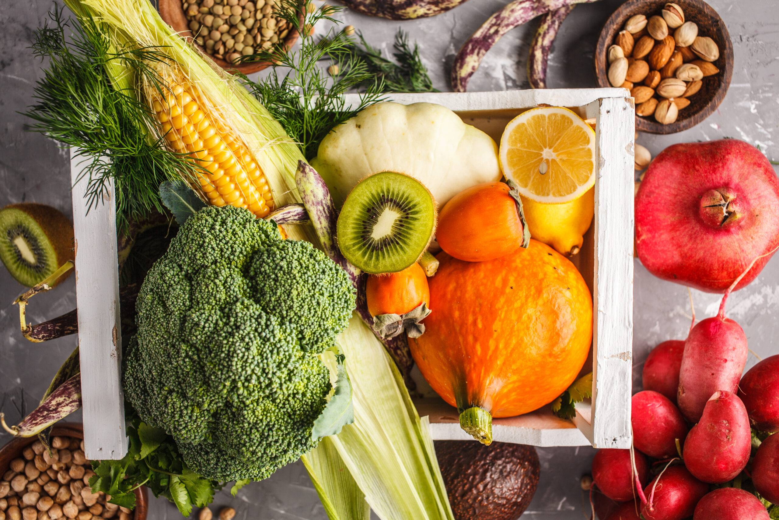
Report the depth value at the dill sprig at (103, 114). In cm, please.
roughly 33.7 cm
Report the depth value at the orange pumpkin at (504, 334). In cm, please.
roughly 35.9 cm
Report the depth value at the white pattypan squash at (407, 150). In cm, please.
roughly 38.1 cm
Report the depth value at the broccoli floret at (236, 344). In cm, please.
roughly 31.4 cm
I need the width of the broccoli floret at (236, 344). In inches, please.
roughly 5.9 in
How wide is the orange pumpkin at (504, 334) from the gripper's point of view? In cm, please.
roughly 11.6 cm
